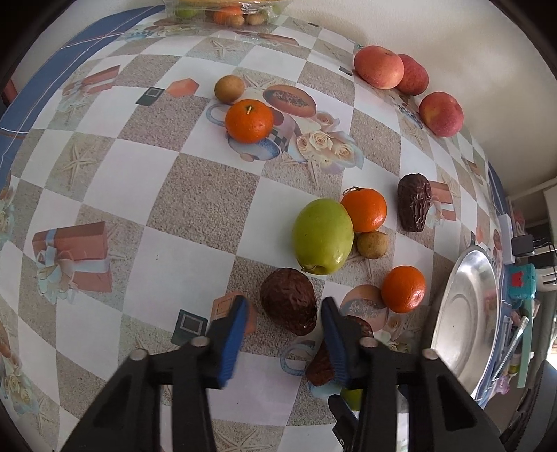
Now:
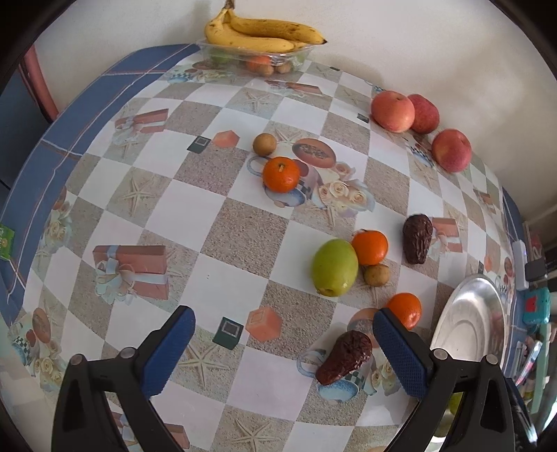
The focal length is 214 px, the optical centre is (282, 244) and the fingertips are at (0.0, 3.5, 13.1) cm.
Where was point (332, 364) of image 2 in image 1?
[326, 360]
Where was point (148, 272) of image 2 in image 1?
[87, 258]
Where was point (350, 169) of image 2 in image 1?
[334, 120]
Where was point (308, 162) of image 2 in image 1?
[283, 110]
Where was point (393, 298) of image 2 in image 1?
[393, 272]
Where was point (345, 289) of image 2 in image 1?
[340, 264]
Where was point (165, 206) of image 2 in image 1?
[107, 172]
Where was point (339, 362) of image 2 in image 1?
[333, 356]
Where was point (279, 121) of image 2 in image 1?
[248, 67]
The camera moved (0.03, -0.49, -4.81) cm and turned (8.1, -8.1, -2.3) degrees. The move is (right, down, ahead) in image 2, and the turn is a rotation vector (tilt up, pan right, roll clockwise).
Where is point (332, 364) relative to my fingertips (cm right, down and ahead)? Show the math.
Match in image 1: (326, 360)
Lens distortion: large, but it has little effect on this depth
With the camera's turn undone = (326, 360) rotated by (-8.1, 8.1, 2.3) degrees = (359, 411)
Parallax in y = 411 − 364 = 47 px
Pixels from centre = 411 − 244 = 167 px
Depth = (focal length × move down − pixels from centre × move ahead) / parallax = (214 × (-0.49) − 167 × (-4.81)) / 47 = (-104.86 − (-803.27)) / 47 = 698.41 / 47 = 14.9 cm
Right of the camera ≈ 4.1 cm
Down from the camera ≈ 9.6 cm
Offset = (right, down, depth) − fingertips = (4.1, 9.6, 14.9) − (0.0, 3.5, 13.1) = (4.1, 6.1, 1.8) cm
If I closed now, would that point be between the fingertips? no
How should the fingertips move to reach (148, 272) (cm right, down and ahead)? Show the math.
Match in image 1: (87, 258)
Lens distortion: too large to triangulate
Depth ≈ 17.3 cm
Right of the camera ≈ -12.7 cm
Down from the camera ≈ 2.6 cm
Offset = (right, down, depth) − fingertips = (-12.7, 2.6, 17.3) − (0.0, 3.5, 13.1) = (-12.7, -0.9, 4.2) cm
If I closed now, would that point be between the fingertips? no
